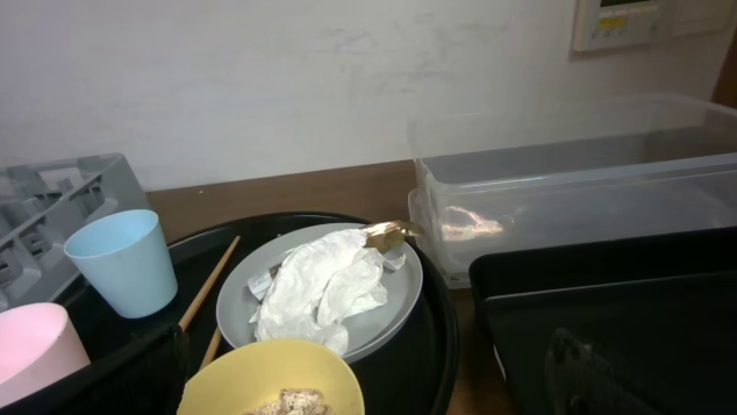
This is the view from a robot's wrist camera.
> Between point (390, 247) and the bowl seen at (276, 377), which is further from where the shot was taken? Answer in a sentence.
Of the bowl seen at (276, 377) and point (390, 247), the camera is farther from point (390, 247).
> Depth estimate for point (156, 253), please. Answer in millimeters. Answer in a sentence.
The camera sees point (156, 253) at a depth of 340 mm.
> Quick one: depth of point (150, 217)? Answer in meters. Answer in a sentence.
The estimated depth of point (150, 217) from the camera is 0.360 m.
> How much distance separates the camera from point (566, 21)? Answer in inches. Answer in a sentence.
The camera sees point (566, 21) at a depth of 20.8 in.
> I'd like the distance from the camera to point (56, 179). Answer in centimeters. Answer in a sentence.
The range from the camera to point (56, 179) is 52.6 cm.
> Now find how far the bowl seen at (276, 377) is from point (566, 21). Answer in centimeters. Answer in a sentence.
The distance of point (566, 21) from the bowl seen at (276, 377) is about 57.8 cm.
